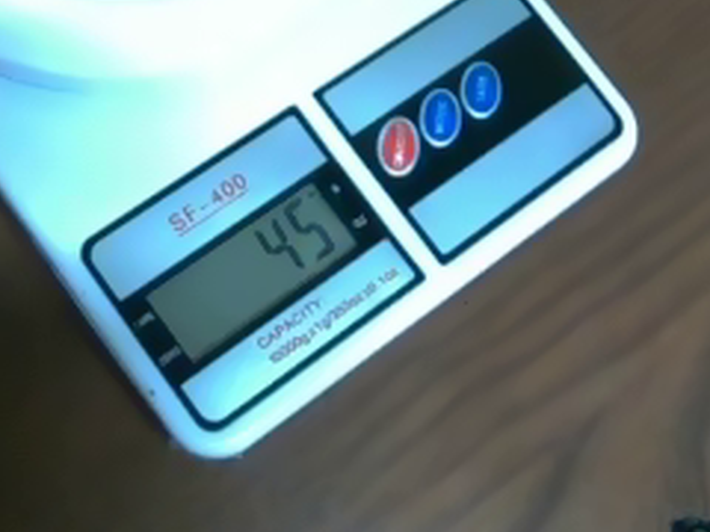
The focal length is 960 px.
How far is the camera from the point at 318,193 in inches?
9.62

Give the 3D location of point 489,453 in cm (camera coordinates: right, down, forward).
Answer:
(3.2, 4.7, 25.0)

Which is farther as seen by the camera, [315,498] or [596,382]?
[596,382]

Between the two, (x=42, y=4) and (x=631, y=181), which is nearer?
(x=42, y=4)

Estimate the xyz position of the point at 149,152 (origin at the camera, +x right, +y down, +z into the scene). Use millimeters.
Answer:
(-52, -29, 236)

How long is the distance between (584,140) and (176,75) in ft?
0.36

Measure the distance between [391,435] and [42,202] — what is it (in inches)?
4.12

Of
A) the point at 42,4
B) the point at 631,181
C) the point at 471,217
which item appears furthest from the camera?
the point at 631,181

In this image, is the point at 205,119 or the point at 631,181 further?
the point at 631,181

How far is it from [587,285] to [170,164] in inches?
4.60

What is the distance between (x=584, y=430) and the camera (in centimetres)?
25.7

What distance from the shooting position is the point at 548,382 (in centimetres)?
25.9

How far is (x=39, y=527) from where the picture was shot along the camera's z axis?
22.2 cm

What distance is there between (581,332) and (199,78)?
121mm

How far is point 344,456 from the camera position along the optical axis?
24.2 centimetres

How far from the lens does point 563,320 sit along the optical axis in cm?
26.6

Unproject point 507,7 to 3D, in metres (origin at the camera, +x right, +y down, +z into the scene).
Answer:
(0.040, -0.071, 0.272)

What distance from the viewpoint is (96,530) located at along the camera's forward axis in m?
0.22

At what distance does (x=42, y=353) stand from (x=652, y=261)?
16.6cm

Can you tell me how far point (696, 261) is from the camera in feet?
0.92

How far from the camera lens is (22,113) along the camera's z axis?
0.763 ft

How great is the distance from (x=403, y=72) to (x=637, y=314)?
0.295 feet

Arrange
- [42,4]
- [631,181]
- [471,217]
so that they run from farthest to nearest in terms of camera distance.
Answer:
[631,181] → [471,217] → [42,4]
